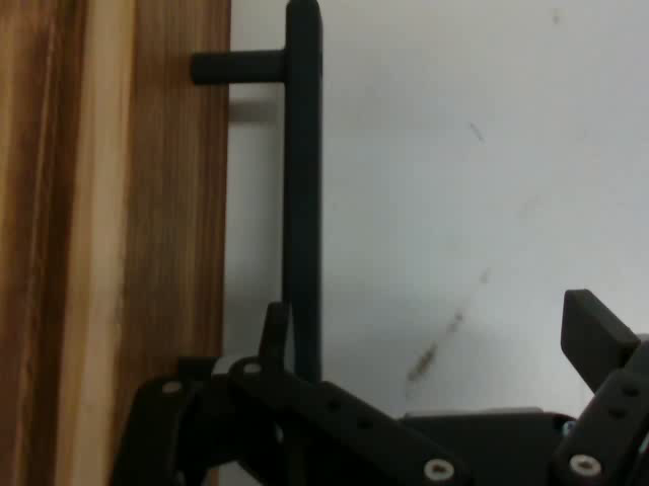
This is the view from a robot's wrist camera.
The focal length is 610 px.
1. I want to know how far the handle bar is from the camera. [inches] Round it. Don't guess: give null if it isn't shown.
9
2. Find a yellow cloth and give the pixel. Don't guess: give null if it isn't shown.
null
